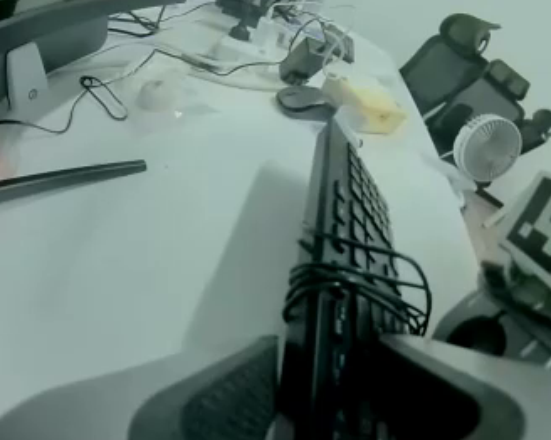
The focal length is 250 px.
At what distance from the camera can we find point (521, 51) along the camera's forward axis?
3.710ft

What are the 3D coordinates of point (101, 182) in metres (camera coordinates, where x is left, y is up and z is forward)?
(0.137, 0.028, 0.184)

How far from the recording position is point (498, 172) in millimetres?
378

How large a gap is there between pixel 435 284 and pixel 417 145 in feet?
1.064

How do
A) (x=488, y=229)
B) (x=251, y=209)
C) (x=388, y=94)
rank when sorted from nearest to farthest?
(x=251, y=209) < (x=388, y=94) < (x=488, y=229)

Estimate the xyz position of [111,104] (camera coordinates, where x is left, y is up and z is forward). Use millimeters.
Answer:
(173, 116, 233)

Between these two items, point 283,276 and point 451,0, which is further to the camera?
point 451,0

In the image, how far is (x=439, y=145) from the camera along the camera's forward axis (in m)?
1.405

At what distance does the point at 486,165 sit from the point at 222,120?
0.474 meters

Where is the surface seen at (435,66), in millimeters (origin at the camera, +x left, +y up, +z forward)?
(-608, 611, 769)

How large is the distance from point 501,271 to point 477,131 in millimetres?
353

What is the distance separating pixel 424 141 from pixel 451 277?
1.139 ft

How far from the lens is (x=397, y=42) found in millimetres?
1151

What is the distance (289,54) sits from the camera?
1.195ft

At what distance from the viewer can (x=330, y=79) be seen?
36.1cm

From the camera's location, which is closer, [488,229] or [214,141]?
[214,141]

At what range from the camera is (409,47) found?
1.161 metres

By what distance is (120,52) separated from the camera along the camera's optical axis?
11.55 inches

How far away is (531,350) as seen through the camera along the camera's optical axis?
0.098 m

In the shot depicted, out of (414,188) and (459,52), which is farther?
(459,52)

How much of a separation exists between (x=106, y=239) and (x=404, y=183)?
35.2 centimetres

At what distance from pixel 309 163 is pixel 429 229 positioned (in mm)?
178

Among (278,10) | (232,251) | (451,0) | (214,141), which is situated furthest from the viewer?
(451,0)
